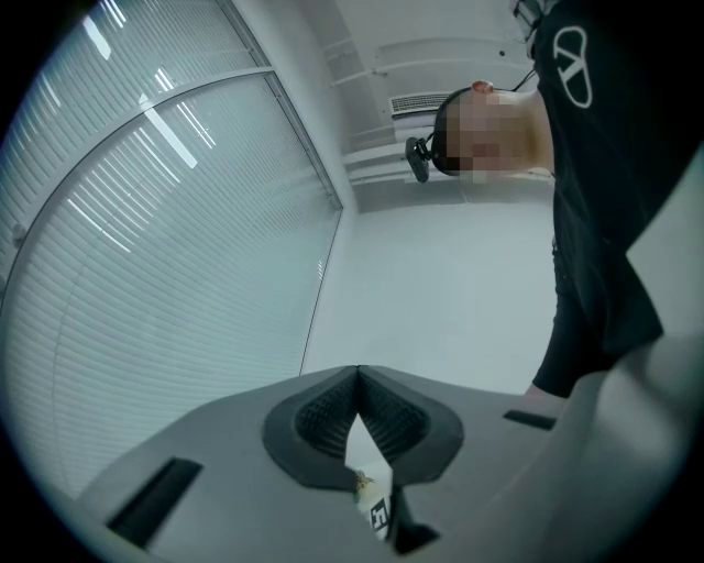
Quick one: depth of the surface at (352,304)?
119.7 centimetres
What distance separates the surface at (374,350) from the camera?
100.1 centimetres
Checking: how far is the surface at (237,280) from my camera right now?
51.6 centimetres
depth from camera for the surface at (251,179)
53.9 centimetres
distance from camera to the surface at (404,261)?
123.1 centimetres
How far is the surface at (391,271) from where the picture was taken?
122.8 centimetres
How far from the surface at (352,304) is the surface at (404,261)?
51.0 centimetres
